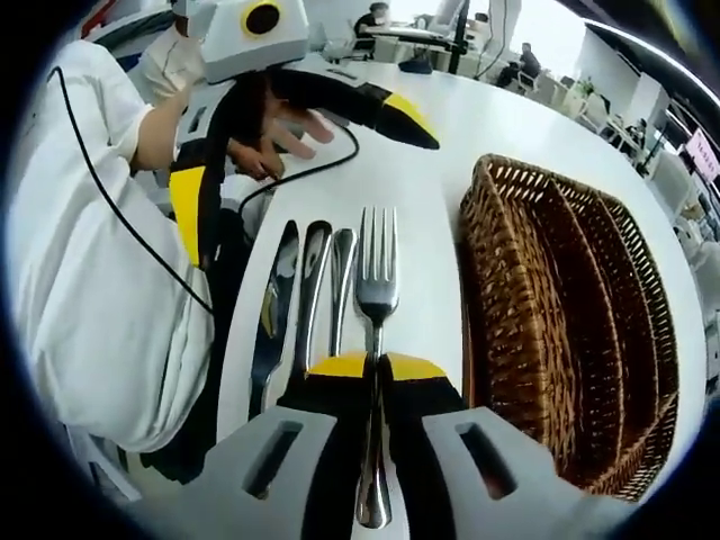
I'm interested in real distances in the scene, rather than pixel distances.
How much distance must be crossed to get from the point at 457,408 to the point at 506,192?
0.742 ft

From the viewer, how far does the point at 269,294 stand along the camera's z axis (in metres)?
0.15

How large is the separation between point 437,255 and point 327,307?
9.5 cm

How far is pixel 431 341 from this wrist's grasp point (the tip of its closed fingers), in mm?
27

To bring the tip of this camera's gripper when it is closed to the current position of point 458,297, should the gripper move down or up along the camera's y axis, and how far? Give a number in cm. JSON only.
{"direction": "up", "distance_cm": 2.4}

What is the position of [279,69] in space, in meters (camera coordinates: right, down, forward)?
(-0.062, -0.123, 0.115)

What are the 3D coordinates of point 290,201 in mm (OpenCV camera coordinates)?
(-83, -52, 227)

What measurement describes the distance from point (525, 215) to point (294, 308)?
0.25 metres

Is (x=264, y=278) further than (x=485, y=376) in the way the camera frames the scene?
Yes

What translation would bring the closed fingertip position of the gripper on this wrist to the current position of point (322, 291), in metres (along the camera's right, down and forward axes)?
(-0.046, -0.029, 0.031)

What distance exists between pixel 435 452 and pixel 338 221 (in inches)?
7.45

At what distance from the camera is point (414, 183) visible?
0.26m

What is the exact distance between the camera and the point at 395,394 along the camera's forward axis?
0.07 metres

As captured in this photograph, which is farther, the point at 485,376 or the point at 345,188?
the point at 345,188

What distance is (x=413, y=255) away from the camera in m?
0.19

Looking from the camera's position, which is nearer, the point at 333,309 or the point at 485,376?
the point at 485,376

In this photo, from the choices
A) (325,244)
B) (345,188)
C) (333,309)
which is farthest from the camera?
(345,188)

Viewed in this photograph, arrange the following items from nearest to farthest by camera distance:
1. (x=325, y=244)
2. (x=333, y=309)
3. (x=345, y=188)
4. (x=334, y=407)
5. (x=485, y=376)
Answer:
(x=334, y=407) < (x=485, y=376) < (x=333, y=309) < (x=325, y=244) < (x=345, y=188)

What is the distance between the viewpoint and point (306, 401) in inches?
2.61

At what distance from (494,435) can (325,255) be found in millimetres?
159

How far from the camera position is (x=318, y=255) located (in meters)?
0.18

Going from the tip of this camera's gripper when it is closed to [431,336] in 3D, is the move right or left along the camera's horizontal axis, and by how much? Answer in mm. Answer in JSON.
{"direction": "right", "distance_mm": 25}

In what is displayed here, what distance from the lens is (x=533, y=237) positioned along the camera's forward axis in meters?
0.20

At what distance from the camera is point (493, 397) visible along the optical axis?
4.18 inches

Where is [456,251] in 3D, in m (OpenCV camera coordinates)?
(0.070, -0.002, 0.193)

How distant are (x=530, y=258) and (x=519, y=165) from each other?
0.09 m

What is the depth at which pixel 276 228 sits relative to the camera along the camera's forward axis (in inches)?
7.92
